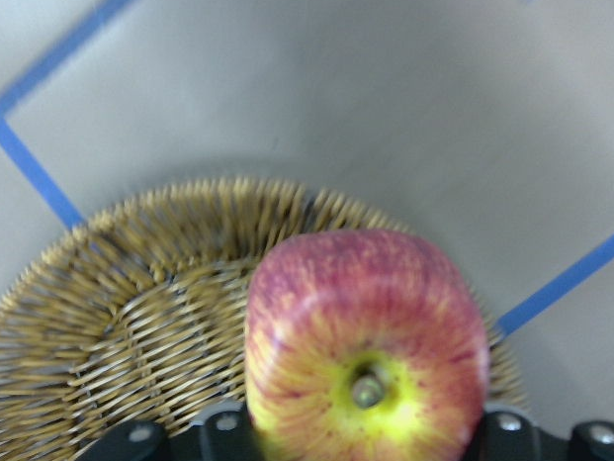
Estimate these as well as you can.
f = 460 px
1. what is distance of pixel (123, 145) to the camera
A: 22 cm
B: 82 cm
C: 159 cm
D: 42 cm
A
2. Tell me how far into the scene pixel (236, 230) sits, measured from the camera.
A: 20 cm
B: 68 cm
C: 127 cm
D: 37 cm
A
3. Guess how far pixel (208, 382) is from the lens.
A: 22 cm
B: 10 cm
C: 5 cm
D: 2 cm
A
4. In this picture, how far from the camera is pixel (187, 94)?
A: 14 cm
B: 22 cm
B
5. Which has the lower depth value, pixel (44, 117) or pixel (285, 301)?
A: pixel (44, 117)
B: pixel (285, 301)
B
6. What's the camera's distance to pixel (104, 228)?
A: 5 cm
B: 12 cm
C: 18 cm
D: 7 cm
C
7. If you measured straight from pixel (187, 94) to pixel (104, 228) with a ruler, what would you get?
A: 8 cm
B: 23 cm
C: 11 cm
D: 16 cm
A
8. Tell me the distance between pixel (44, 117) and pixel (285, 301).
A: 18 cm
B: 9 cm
A
